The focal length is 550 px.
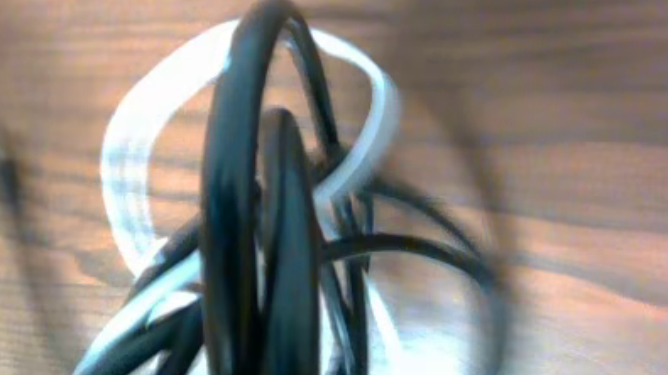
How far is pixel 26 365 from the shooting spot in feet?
0.66

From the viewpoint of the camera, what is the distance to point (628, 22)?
16.7cm

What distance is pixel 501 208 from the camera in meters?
0.17

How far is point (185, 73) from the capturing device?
0.619 ft

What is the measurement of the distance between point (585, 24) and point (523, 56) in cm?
1.8

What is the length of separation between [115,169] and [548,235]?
146 millimetres

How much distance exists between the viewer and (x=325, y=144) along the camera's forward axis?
0.18m

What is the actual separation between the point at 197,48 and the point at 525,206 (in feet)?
0.39

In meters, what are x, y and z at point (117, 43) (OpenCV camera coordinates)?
(-0.078, -0.052, 0.193)

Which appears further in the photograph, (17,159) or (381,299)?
(17,159)

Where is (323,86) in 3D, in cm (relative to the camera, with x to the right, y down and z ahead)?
(-0.4, -3.2, 17.7)

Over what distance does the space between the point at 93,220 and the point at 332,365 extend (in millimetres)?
102

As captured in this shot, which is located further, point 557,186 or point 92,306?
point 92,306

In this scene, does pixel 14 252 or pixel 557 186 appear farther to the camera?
pixel 14 252

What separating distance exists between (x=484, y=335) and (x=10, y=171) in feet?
0.60

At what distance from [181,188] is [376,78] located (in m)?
0.08

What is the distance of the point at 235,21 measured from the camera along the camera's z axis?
18.5 cm

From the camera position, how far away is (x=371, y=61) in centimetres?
17.9

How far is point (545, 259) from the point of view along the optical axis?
0.562ft

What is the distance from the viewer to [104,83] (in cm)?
19.4

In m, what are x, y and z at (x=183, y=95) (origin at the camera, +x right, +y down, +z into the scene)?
(-0.053, -0.032, 0.189)
